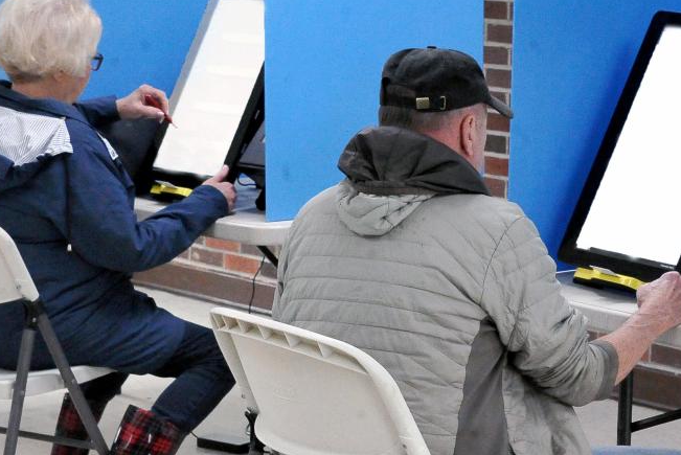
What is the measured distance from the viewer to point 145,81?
689 centimetres

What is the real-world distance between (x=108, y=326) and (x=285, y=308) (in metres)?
1.72

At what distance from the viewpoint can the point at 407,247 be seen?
143 inches

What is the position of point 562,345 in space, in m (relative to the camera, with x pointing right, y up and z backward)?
(0.29, -0.16, -3.67)

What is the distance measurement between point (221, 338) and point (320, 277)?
18cm

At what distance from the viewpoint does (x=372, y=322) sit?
364 cm

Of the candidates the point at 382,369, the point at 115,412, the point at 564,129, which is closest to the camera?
the point at 382,369

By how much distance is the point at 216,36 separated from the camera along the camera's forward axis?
662 centimetres

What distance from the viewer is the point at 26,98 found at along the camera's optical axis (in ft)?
18.0

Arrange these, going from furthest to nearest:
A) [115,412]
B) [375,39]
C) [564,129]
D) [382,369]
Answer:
[115,412], [375,39], [564,129], [382,369]

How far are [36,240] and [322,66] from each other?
2.72 feet

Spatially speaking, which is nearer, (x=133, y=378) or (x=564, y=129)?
(x=564, y=129)

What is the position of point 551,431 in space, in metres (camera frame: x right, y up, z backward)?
(0.29, -0.28, -3.79)

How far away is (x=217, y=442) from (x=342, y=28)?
1.41 metres

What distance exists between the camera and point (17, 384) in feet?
17.2

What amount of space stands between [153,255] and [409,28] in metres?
1.01

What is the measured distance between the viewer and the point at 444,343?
358 cm

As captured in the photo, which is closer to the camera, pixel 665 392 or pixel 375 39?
pixel 375 39

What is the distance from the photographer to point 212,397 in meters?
5.74

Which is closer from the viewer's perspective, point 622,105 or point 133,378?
point 622,105

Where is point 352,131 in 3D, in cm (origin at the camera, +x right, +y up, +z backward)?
(3, 21, -615)

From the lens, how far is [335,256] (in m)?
3.74

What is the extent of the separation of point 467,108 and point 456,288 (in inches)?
11.7
